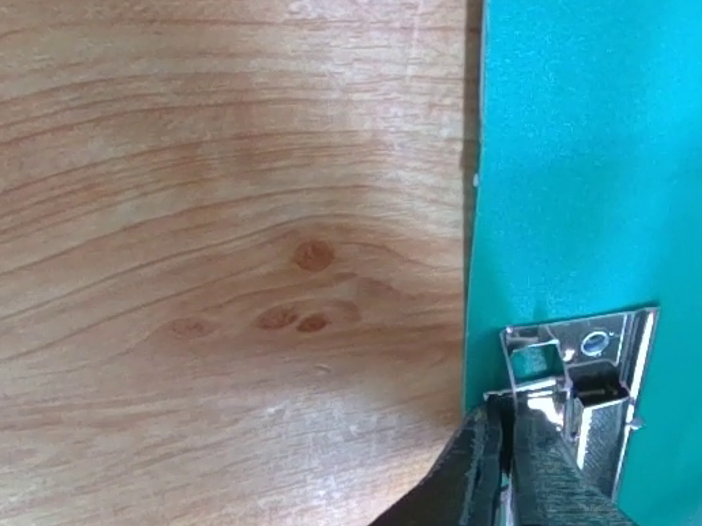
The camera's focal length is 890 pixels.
Measure how far the surface at x=544, y=292 and the surface at x=95, y=413 are from each other. No need to be exact.
3 inches
Could you tell me how far apart the surface at x=27, y=518 and the surface at x=170, y=23 really are?
A: 5 inches
B: 2 inches
C: 3 inches
C
Looking at this photo, what's the depth of the surface at x=544, y=292?
A: 5 inches
B: 4 inches
A
how far between the surface at x=625, y=197 and the surface at x=400, y=397
No need to be exact.
2 inches
